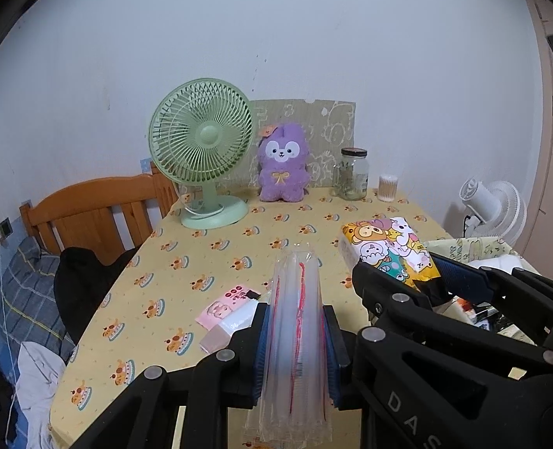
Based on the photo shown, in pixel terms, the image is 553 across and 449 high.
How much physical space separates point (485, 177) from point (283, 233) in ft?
3.03

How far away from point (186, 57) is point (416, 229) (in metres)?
0.79

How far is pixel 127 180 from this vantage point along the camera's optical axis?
0.69 metres

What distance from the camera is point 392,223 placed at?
0.15m

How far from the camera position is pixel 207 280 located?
1.208 ft

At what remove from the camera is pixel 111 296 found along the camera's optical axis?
331mm

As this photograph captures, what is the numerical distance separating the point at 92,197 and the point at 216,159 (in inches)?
24.56

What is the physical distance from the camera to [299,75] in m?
0.60

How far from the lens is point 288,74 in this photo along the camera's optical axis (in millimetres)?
602

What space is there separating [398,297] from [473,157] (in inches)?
39.39

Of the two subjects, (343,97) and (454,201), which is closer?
(343,97)

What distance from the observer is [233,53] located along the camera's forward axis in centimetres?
56.4

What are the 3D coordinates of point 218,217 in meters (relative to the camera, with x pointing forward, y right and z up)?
(0.550, -0.136, 0.019)

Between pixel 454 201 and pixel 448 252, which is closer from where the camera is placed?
pixel 448 252

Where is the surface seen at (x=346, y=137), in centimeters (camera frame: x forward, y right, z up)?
(68.7, 21.1, 27.5)

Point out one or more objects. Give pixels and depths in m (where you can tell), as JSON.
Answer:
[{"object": "small pink packet", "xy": [227, 307], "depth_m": 0.302}, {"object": "clear inflated air-cushion packet", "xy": [296, 326]}]

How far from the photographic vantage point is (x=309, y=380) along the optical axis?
7.4 cm

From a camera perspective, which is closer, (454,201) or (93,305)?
(93,305)
